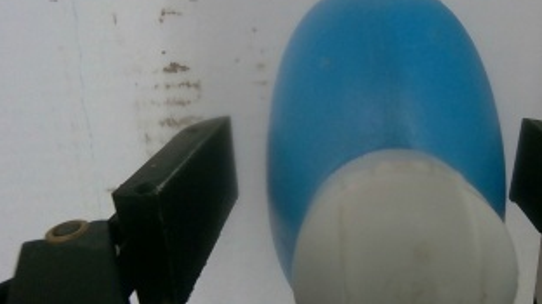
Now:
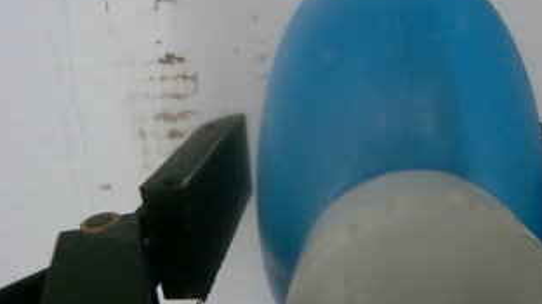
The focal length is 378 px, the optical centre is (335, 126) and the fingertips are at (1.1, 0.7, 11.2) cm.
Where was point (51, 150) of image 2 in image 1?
[60, 155]
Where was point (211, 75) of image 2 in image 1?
[213, 83]
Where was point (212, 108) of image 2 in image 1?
[215, 113]
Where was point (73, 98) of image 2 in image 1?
[82, 105]
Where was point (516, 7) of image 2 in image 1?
[495, 19]
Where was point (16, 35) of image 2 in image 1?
[28, 47]
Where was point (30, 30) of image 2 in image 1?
[41, 42]
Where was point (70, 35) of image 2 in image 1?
[80, 46]
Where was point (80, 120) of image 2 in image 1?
[88, 127]
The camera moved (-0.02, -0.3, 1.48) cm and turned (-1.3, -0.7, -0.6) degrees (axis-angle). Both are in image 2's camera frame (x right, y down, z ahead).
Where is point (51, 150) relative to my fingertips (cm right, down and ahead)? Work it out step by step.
Same point in image 1: (60, 155)
Lens distortion: small
Without the rotation = (60, 155) rotated by (1.3, 0.7, 0.6) degrees = (67, 143)
Parallax in x = 67 − 51 = 16 px
Pixels from centre = 67 − 335 = -268 px
Depth = (focal length × move right − pixels from centre × move ahead) / parallax = (378 × (-0.02) − (-268) × 1.48) / 16 = (-7.56 − (-396.64)) / 16 = 389.08 / 16 = 24.3 cm
Right of the camera ≈ -18.5 cm
Down from the camera ≈ 1.6 cm
Offset = (right, down, depth) − fingertips = (-18.5, 1.6, 24.3) − (1.1, 0.7, 11.2) = (-19.6, 0.9, 13.1) cm
If I closed now, would that point be between the fingertips? no
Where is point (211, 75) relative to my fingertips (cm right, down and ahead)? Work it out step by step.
Same point in image 1: (213, 83)
Lens distortion: small
Without the rotation = (213, 83) rotated by (1.3, 0.7, 0.6) degrees = (218, 73)
Parallax in x = 218 − 211 = 7 px, too small to triangulate
Depth by eye ≈ 22.2 cm
Right of the camera = (x − centre x) × depth / focal length = (211 − 335) × 22.2 / 378 = -7.3 cm
Down from the camera = (y − centre y) × depth / focal length = (75 − 126) × 22.2 / 378 = -3.0 cm
Offset = (right, down, depth) − fingertips = (-7.3, -3.0, 22.2) − (1.1, 0.7, 11.2) = (-8.4, -3.7, 11.0) cm
If I closed now, would that point be between the fingertips? no
